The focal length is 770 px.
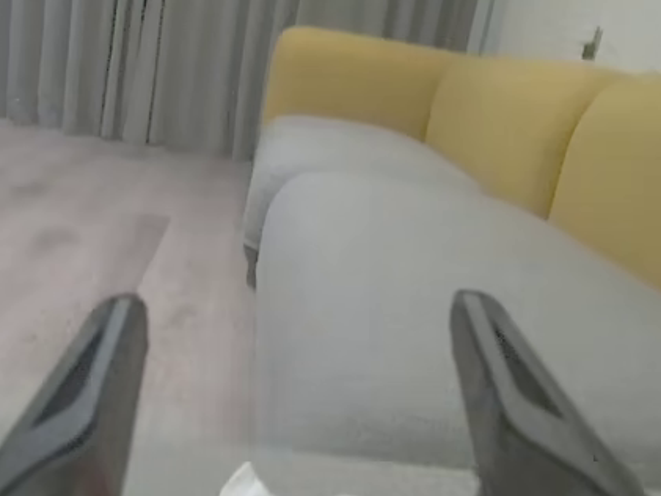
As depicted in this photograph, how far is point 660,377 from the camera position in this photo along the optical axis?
741 millimetres

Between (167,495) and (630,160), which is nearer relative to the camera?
(167,495)

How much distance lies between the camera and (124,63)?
3.578 m

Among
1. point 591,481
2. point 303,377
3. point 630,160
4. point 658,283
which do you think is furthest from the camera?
point 630,160

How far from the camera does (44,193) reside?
7.812 feet

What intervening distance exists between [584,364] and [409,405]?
0.665 feet

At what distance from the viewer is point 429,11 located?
3.684 m

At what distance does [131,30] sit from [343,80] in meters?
1.263

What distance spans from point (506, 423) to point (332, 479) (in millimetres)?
369

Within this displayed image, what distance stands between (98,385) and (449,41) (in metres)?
3.825

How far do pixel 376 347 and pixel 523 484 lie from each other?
63.7cm

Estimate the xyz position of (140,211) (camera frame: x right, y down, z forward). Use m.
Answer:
(-0.605, -0.118, 2.406)

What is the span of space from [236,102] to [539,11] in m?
1.478

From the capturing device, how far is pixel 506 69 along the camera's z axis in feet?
7.277

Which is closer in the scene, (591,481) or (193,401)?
(591,481)

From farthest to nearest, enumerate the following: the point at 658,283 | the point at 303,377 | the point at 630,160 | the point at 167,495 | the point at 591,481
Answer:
1. the point at 630,160
2. the point at 658,283
3. the point at 303,377
4. the point at 167,495
5. the point at 591,481

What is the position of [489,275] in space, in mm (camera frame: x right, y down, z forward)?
(189, 33, 938)

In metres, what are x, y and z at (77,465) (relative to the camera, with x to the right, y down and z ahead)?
(-0.026, 0.022, 0.076)

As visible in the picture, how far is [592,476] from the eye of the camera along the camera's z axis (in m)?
0.075

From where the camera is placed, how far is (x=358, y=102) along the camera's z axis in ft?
9.394

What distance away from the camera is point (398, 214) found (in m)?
1.233

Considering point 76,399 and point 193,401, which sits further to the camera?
point 193,401

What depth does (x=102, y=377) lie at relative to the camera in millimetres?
86
